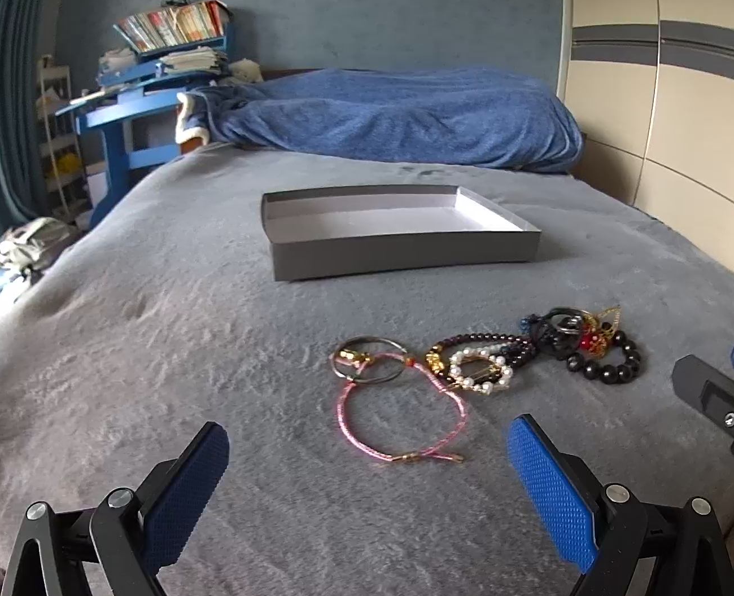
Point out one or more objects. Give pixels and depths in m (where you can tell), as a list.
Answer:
- shallow grey tray [403,252]: 0.316 m
- dark garnet-coloured bead strand [482,342]
- pink cord bracelet [400,424]
- grey blanket [143,359]: 0.201 m
- thin metal bangle [366,360]
- black bead bracelet [609,356]

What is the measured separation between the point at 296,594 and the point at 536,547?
0.100 meters

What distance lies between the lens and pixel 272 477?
0.139m

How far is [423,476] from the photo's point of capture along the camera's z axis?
0.470 ft

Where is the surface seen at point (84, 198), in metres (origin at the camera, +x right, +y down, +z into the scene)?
(-1.662, -0.634, 1.497)

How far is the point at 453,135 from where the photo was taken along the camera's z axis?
103.1 cm

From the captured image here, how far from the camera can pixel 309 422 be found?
0.559 ft

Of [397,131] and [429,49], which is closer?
[397,131]

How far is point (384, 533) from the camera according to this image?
0.387 ft

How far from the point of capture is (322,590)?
0.094 m

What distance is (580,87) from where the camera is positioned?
4.939 ft

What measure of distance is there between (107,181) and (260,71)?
100.5 centimetres

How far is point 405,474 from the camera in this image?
5.67 inches

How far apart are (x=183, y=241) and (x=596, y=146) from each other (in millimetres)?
2000

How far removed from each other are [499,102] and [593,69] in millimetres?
1078

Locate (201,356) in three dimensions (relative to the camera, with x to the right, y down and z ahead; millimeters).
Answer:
(-109, 37, 209)

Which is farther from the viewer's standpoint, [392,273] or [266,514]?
[392,273]

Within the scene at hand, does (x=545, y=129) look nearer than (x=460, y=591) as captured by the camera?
No
